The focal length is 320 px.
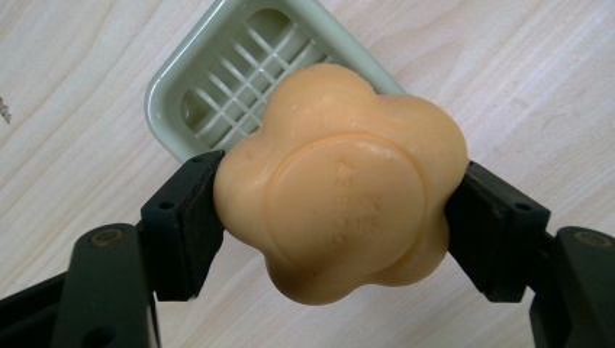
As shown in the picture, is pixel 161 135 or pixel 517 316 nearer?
pixel 161 135

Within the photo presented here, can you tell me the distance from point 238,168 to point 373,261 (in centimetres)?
4.1

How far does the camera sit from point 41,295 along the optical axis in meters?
0.061

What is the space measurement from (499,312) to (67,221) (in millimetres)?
251

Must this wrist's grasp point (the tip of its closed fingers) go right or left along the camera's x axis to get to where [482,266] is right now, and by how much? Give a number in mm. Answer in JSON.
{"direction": "right", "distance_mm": 34}

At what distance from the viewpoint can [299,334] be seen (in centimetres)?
18.5

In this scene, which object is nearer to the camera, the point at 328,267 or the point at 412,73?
the point at 328,267

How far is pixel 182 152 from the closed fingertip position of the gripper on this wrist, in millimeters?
67

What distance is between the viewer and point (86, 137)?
16.8 centimetres

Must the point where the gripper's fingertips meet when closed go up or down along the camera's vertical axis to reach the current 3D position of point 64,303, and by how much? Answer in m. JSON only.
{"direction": "down", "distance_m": 0.020}

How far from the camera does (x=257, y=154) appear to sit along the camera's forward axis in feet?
0.256

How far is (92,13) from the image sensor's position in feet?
0.509

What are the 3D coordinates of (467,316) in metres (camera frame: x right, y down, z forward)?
(0.091, 0.081, 0.178)

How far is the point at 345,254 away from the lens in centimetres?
7.7

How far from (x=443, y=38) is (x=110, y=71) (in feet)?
0.547

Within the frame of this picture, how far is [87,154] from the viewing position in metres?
0.169

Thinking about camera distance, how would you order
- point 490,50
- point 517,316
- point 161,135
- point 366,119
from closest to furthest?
point 366,119, point 161,135, point 490,50, point 517,316

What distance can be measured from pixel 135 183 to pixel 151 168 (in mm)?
13

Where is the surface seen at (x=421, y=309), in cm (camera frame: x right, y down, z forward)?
(6.5, 7.7, 17.8)

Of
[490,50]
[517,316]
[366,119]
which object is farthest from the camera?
[517,316]

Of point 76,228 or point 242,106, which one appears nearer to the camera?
point 242,106

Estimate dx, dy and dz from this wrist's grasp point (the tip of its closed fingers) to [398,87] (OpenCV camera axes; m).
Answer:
(0.030, -0.040, 0.026)

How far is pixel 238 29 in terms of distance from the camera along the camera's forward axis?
130mm

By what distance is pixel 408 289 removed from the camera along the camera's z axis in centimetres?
17.6

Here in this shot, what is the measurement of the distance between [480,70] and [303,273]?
135 mm

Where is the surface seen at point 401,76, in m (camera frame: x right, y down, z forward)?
(0.046, -0.048, 0.154)
